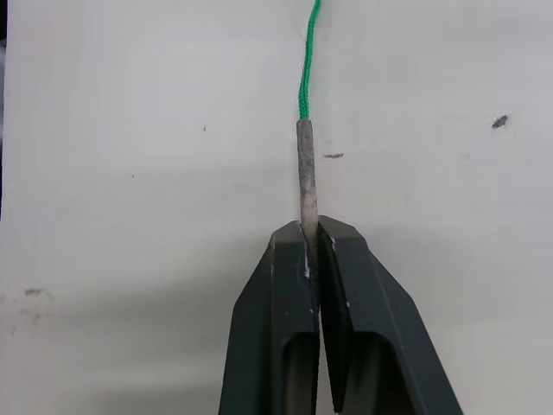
**What is the true 3D distance from the surface at 390,276 to the surface at 328,253? I need it in centimetres.**
1.5 cm.

**Could you estimate how far the surface at 378,186 is from the camera? I need it in centimetres.**
10.2 cm.

**What is the depth value of the surface at 302,68? I need it in centimetres.**
11.0 cm.

**How far off is the surface at 345,138 from whoever took this picture? I need it in centimetres.**
10.5 cm.

**Please tell me the depth of the surface at 121,211 as seen from the camera. I need it in centimetres.**
9.7 cm.

